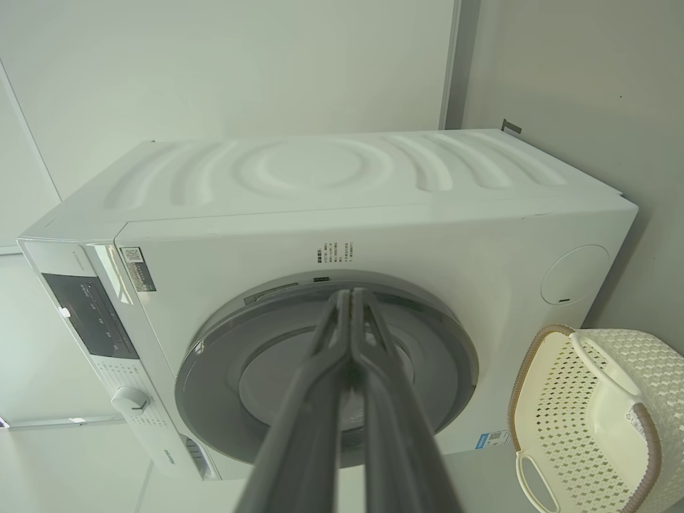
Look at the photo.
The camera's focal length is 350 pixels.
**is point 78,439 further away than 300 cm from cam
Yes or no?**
no

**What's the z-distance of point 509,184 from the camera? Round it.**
52 cm

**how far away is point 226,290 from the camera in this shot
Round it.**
47 cm

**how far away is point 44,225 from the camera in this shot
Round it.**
42 cm

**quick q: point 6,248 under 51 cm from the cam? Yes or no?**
no

